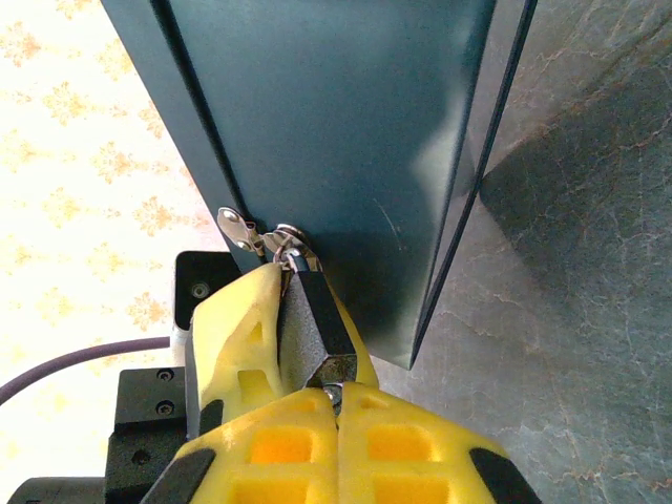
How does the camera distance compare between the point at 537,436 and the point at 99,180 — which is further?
the point at 99,180

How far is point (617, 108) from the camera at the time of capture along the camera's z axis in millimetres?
150

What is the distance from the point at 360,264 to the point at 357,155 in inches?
1.63

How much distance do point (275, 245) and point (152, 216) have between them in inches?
20.85

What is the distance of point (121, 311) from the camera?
600 millimetres

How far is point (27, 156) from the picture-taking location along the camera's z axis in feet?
1.83

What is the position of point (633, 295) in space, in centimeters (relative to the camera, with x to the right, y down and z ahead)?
(9.9, 1.6, 13.8)

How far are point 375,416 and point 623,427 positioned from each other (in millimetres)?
114

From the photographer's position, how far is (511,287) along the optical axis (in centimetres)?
20.4

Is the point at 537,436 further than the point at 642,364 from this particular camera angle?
Yes

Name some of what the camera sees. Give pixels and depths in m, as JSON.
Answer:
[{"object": "key", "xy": [335, 395], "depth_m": 0.084}]

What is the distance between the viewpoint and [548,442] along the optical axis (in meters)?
0.17

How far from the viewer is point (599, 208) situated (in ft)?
0.51

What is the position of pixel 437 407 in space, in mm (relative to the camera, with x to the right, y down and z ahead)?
(65, 106, 272)

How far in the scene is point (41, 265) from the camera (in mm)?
574

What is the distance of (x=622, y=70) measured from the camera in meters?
0.15

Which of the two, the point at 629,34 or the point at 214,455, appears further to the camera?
the point at 629,34

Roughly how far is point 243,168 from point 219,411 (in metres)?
0.07
